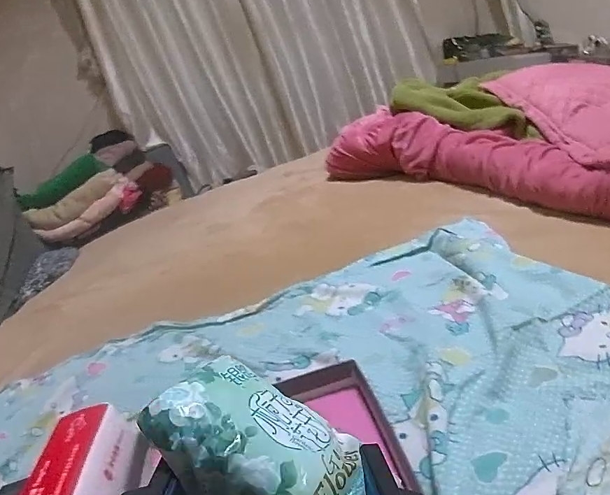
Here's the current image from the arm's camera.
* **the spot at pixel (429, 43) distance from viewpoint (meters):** 2.94
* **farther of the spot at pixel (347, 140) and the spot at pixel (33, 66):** spot at pixel (33, 66)
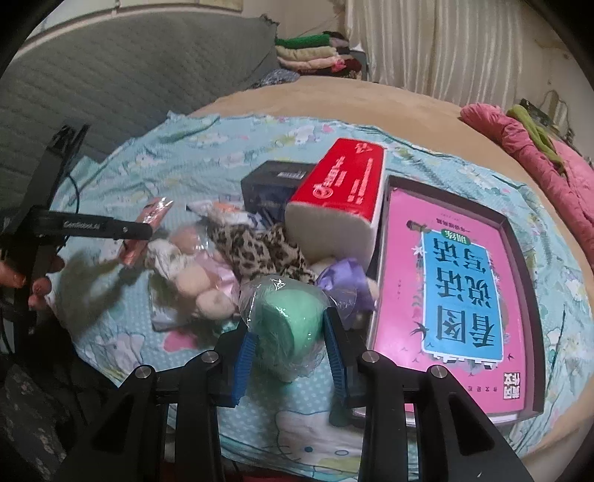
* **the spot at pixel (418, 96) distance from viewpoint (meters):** 1.04
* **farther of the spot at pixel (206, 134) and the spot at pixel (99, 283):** spot at pixel (206, 134)
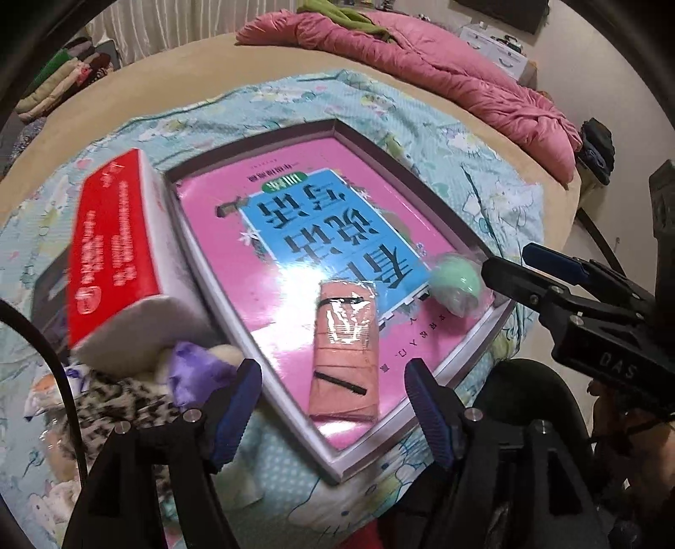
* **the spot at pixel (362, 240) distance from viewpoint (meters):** 0.23
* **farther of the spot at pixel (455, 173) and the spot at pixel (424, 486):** spot at pixel (455, 173)
